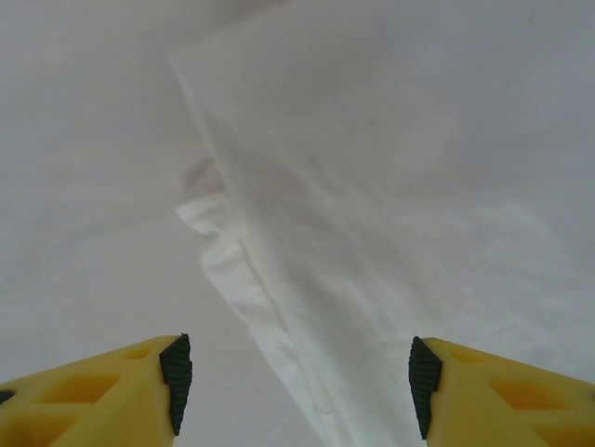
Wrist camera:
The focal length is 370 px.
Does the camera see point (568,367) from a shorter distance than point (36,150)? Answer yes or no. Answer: Yes
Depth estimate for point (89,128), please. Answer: 16.7 cm
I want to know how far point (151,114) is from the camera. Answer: 16.2 cm
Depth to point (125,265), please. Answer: 17.0 cm
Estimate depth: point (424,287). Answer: 15.2 cm
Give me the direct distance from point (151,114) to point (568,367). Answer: 20.6 cm
